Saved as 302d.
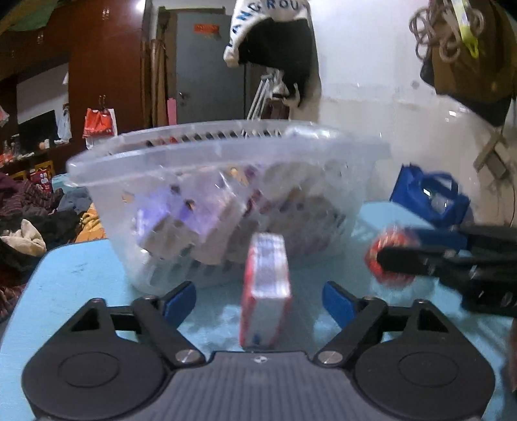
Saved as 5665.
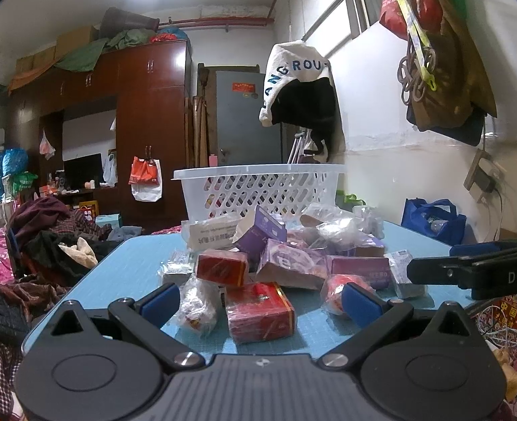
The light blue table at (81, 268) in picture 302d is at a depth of 22 centimetres.
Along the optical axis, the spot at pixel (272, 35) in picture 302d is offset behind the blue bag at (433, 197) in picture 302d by 42 centimetres.
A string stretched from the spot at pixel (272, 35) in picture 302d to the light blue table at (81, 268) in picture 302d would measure 135 centimetres.
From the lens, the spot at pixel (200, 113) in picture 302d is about 234 centimetres away.
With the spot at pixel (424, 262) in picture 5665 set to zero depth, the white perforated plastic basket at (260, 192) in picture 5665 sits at 24 centimetres.
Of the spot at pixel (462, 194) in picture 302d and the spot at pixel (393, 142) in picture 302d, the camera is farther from the spot at pixel (393, 142) in picture 302d.
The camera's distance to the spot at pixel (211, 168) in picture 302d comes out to 15 centimetres.
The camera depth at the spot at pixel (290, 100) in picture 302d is 129 centimetres.
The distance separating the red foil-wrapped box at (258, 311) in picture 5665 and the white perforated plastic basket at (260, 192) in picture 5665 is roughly 23 centimetres.
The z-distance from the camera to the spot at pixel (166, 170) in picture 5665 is 246 centimetres.
